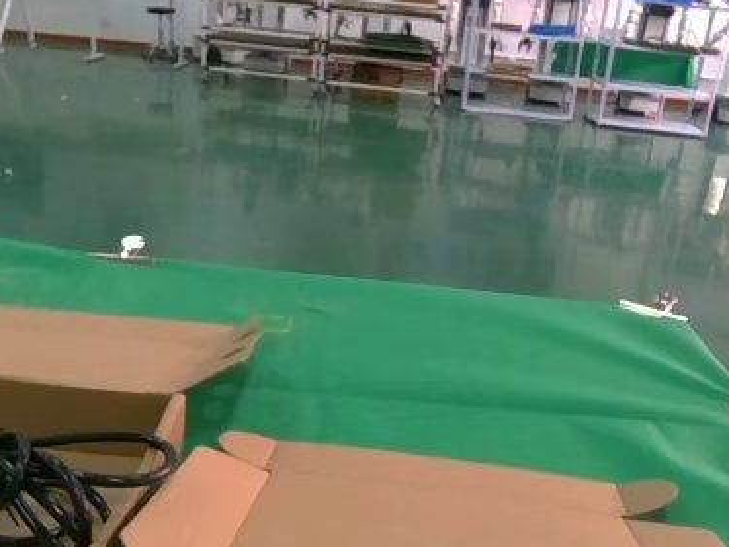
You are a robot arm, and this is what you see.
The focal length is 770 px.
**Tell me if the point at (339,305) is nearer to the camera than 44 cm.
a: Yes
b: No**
b

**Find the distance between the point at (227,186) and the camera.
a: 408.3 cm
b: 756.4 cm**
a

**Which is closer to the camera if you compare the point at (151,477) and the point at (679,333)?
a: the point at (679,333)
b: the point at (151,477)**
b

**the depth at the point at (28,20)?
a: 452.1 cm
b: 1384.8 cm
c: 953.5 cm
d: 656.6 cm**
d

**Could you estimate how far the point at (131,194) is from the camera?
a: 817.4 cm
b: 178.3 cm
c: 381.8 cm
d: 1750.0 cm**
c

